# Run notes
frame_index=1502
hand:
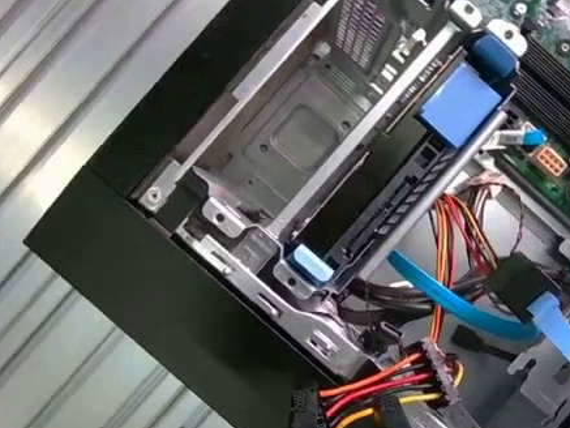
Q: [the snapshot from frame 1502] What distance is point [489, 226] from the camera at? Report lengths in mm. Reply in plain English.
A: 338 mm, roughly.
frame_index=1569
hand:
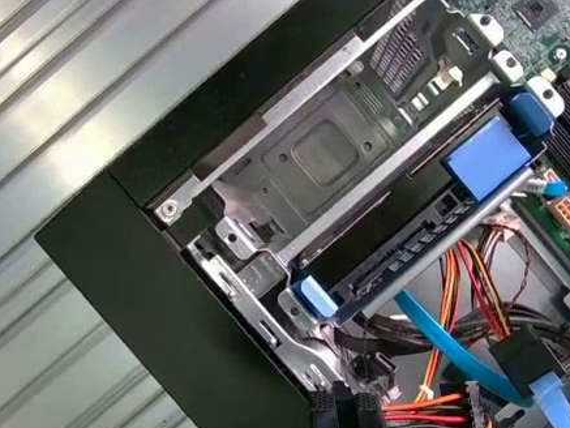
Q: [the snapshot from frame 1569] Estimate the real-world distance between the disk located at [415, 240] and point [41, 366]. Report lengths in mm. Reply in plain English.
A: It's about 290 mm.
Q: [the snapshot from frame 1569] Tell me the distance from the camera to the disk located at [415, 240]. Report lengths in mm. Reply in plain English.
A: It's roughly 194 mm from the lens.
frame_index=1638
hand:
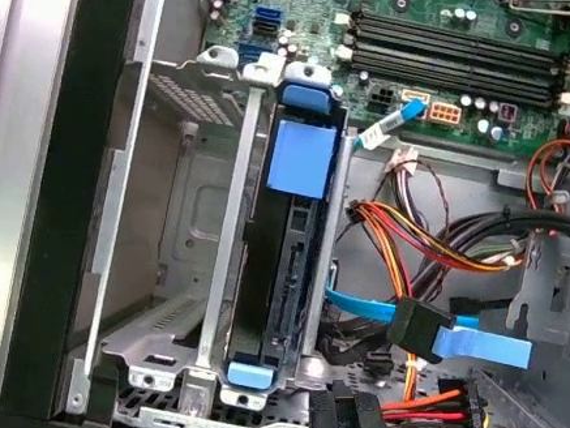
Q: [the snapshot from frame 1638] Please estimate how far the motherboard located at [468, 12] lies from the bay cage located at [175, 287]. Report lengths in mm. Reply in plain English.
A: That's roughly 260 mm.
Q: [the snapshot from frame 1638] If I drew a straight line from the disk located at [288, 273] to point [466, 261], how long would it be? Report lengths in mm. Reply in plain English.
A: Best guess: 118 mm.
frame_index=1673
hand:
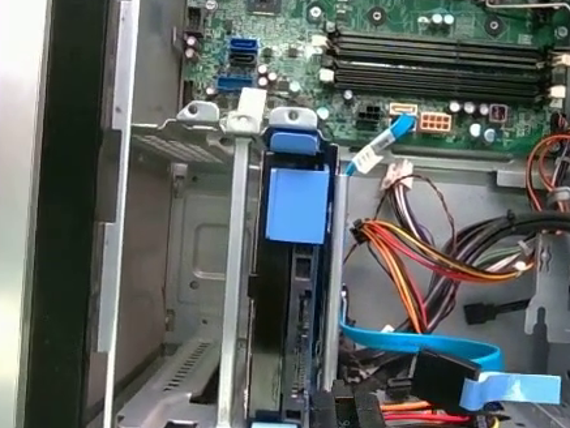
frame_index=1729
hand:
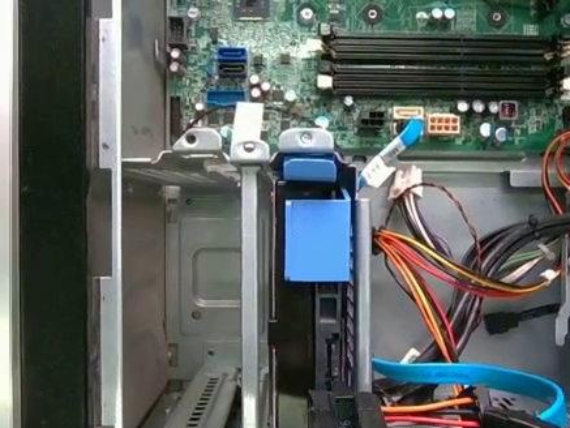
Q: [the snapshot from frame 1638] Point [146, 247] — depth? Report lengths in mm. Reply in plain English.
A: Roughly 306 mm from the viewpoint.
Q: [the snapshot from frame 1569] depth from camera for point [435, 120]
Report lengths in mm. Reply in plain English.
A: Depth: 192 mm.
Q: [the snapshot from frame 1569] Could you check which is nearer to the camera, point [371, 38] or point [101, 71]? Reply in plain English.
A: I'd say point [371, 38].
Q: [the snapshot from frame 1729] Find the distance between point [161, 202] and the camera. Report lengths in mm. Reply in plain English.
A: 307 mm or so.
